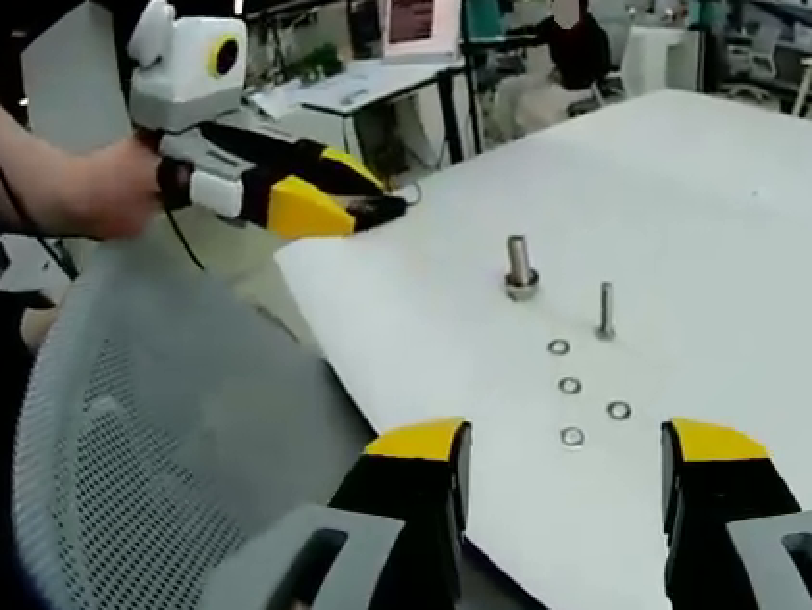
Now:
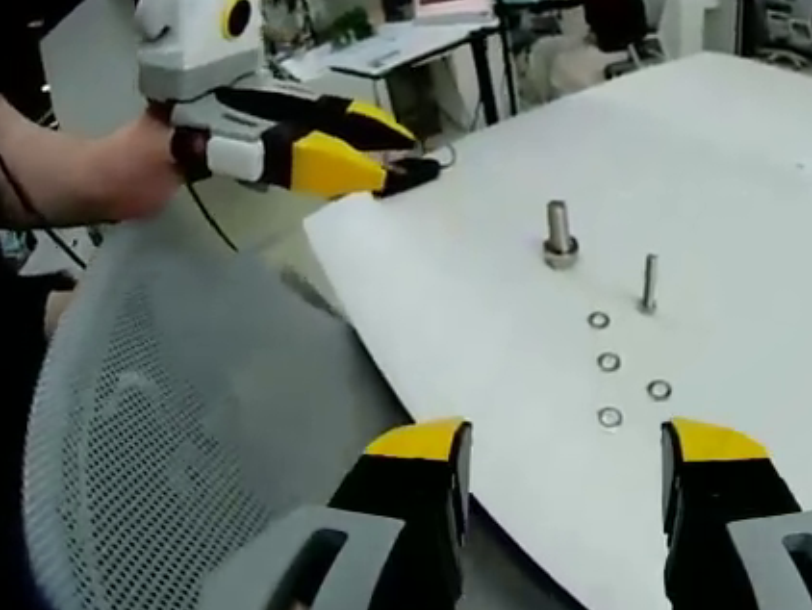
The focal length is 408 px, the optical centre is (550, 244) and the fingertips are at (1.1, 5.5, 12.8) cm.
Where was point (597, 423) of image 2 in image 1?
[560, 442]
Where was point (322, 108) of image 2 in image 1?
[299, 152]
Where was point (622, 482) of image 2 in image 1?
[588, 496]
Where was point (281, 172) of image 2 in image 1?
[259, 211]
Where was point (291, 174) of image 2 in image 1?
[268, 214]
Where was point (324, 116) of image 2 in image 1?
[300, 160]
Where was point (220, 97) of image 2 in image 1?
[205, 132]
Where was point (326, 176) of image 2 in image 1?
[300, 218]
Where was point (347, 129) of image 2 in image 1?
[320, 176]
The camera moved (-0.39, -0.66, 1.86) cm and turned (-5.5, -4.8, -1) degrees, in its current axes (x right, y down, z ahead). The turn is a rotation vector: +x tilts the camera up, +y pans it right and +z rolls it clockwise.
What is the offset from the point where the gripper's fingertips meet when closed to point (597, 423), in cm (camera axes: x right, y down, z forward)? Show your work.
Same point in image 1: (560, 442)
Lens distortion: too large to triangulate
Depth ~ 26.4 cm
Right of the camera ~ 3.3 cm
Down from the camera ~ 12.5 cm
Offset = (right, down, depth) - fingertips = (3.3, 12.5, 26.4) - (1.1, 5.5, 12.8) = (2.2, 7.0, 13.6) cm
Between the fingers? no
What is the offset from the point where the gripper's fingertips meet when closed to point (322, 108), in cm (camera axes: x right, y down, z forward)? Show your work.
Same point in image 1: (299, 152)
Lens distortion: too large to triangulate
Depth ~ 20.6 cm
Right of the camera ~ -13.6 cm
Down from the camera ~ -8.1 cm
Offset = (right, down, depth) - fingertips = (-13.6, -8.1, 20.6) - (1.1, 5.5, 12.8) = (-14.7, -13.6, 7.8) cm
Between the fingers? no
